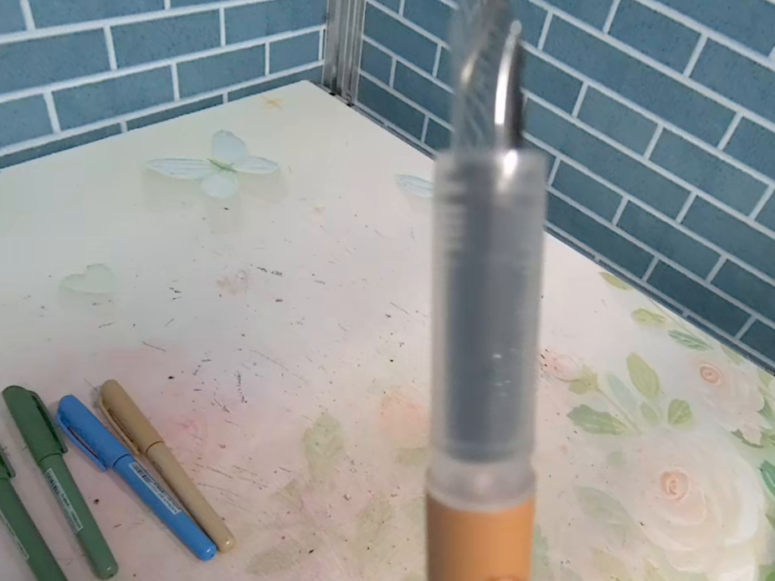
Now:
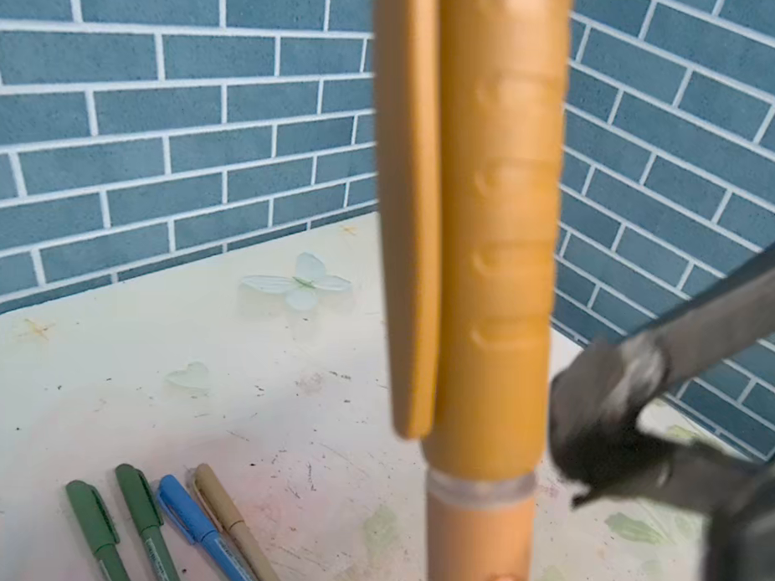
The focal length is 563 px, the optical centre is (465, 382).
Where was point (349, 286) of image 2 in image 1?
[277, 169]
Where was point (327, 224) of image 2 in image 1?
[247, 96]
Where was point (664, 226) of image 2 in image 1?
[630, 83]
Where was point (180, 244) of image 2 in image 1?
[65, 122]
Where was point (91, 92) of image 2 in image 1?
out of view
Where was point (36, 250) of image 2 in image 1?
out of view
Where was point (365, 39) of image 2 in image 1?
out of view
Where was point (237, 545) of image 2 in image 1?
[157, 468]
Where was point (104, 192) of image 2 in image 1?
out of view
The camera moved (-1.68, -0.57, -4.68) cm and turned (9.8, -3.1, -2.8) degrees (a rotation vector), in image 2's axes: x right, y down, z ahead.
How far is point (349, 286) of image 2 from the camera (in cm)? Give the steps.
In image 1: (277, 169)
Lens distortion: small, but non-square pixels can throw off triangulation
Depth ~ 66.2 cm
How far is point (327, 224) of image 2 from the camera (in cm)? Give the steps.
In image 1: (247, 96)
Lens distortion: small, but non-square pixels can throw off triangulation
Depth ~ 74.8 cm
